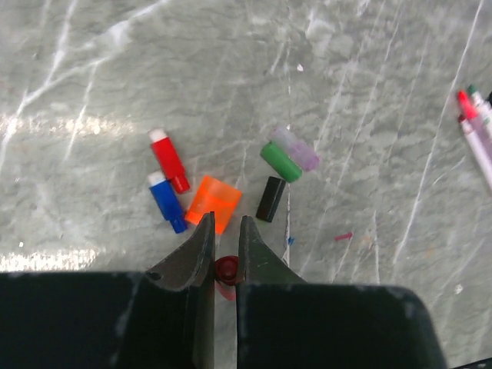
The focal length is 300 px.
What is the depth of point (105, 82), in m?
0.177
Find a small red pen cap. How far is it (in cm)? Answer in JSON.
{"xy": [469, 111], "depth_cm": 25.9}
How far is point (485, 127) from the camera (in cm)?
26.4
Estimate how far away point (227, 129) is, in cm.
20.1
